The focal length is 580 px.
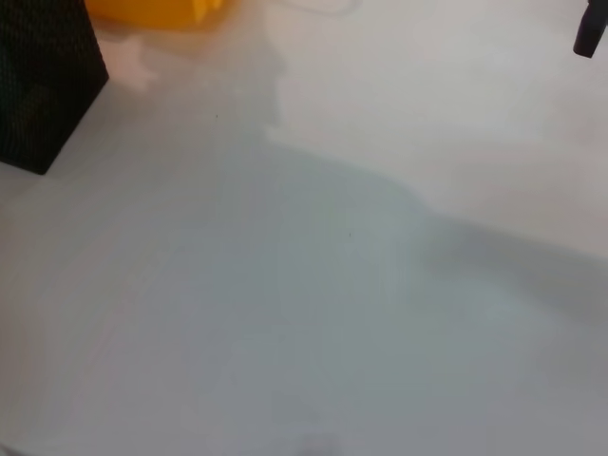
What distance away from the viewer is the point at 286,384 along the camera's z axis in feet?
0.82

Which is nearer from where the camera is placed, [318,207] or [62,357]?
[62,357]

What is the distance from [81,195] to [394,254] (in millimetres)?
158

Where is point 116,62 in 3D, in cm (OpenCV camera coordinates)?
(-10.3, -9.6, 33.3)

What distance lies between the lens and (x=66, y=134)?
0.987 feet

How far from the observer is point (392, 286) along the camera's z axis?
273mm

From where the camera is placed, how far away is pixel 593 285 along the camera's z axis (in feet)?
0.92

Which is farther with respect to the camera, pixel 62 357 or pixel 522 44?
pixel 522 44

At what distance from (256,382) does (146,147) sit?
13.7 cm

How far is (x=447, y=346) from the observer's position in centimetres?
26.1

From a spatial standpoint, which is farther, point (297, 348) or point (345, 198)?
point (345, 198)

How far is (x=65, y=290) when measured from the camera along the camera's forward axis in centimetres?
26.5

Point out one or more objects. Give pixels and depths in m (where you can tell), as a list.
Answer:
- pen holder (38, 85): 0.277 m
- trash can (153, 10)

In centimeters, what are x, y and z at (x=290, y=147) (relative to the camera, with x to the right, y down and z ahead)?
(-0.4, -4.4, 30.9)

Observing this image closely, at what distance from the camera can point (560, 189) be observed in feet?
1.00

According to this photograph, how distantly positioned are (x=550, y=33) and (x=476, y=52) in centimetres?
5.3

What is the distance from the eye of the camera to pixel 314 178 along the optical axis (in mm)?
301

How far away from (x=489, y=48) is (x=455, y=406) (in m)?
0.22
